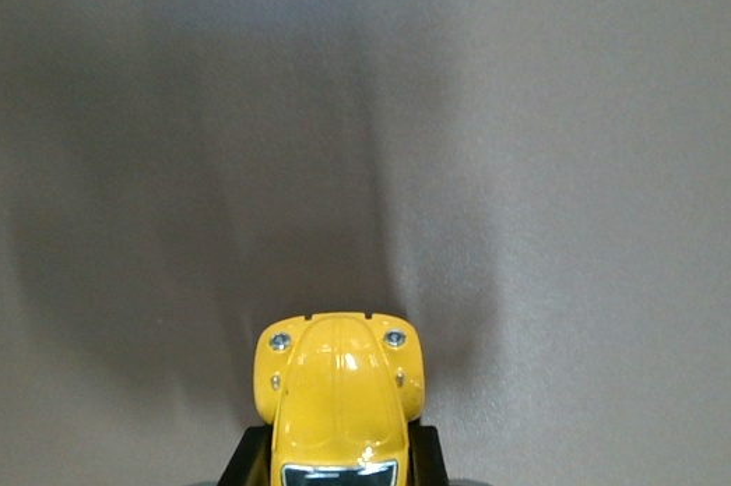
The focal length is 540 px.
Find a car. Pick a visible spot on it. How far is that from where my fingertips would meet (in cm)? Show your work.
Where the fingertips would meet: pixel (342, 451), depth ≈ 16.4 cm
Car: pixel (338, 377), depth ≈ 13.7 cm
Ahead = object depth − fingertip depth = 13.7 − 16.4 = -2.7 cm
Right of the fingertips ≈ 0.1 cm
Down from the fingertips ≈ -2.9 cm
Total distance = √(ahead² + right² + down²) = √((-2.7)² + 0.1² + (-2.9)²) = 4.0 cm
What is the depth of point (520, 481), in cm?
17.6
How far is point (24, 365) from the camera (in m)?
0.165
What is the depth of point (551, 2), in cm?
15.2
